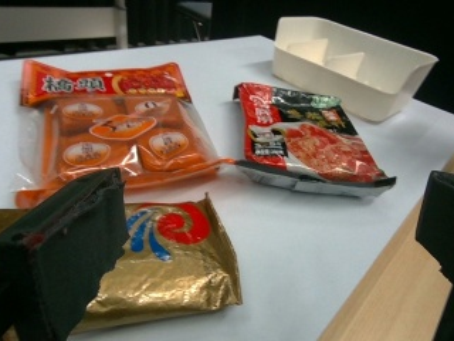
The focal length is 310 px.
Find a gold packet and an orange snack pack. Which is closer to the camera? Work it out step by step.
Gold packet: pixel (172, 279), depth: about 17.4 cm
Orange snack pack: pixel (122, 122), depth: about 29.3 cm
Depths: 17.4 < 29.3
Closer to the camera: gold packet
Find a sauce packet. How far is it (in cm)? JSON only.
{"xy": [308, 155], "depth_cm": 27.8}
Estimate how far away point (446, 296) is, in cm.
23.9
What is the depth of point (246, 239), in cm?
23.6
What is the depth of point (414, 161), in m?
0.387
